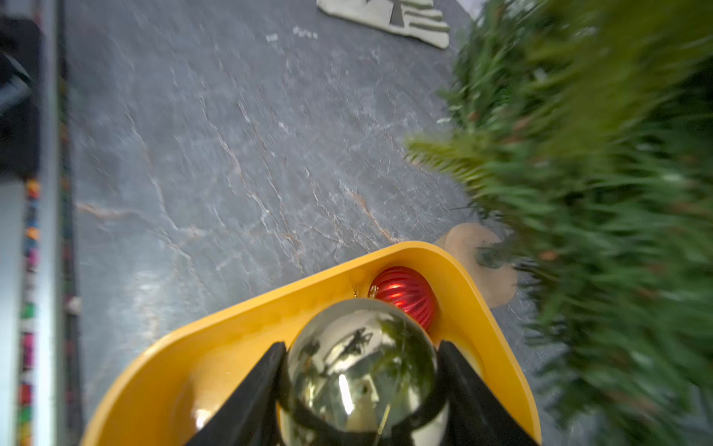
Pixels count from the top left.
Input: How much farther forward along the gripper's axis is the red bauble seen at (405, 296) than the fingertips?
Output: 0.087 metres.
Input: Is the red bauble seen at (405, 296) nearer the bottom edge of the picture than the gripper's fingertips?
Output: No.
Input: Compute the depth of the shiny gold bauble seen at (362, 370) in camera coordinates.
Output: 0.068 metres.
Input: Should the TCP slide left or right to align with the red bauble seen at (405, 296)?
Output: Right.
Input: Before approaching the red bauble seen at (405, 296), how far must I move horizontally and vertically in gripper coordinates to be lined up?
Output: 0.035 metres to the right, then 0.051 metres down.
